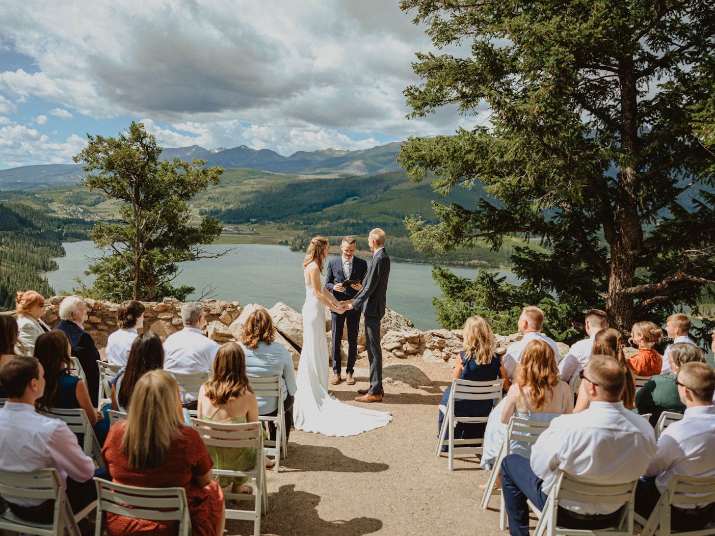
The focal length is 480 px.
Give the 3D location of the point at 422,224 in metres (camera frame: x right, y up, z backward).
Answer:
(1.88, 1.24, -13.98)

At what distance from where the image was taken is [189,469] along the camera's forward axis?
8.09 feet

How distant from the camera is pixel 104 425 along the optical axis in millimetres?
3556

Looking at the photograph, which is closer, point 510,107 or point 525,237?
point 510,107

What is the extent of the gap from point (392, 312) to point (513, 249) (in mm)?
5300

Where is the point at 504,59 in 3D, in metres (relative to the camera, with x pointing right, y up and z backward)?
(3.56, 5.07, -11.81)

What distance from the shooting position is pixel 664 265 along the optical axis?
40.3 ft

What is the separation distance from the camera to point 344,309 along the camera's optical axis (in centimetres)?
647

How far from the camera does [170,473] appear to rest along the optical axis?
2.41 meters

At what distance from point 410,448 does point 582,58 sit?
385 inches

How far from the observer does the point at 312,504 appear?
12.3ft

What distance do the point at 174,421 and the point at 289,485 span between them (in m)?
1.99

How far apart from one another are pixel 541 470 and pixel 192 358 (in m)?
2.92

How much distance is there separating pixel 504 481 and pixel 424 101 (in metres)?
11.2

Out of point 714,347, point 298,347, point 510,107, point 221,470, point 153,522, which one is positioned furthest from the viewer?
point 510,107

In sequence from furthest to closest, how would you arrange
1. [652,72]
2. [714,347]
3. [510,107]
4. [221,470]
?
[652,72] > [510,107] > [714,347] > [221,470]

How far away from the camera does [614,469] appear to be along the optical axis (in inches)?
105

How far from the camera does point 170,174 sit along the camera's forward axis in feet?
74.4

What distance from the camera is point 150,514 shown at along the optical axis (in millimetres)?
2391

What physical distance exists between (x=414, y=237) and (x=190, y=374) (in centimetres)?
979

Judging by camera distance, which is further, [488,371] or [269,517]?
[488,371]

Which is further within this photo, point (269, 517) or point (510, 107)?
point (510, 107)

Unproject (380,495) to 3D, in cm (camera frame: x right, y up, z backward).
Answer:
(19, -187, -396)
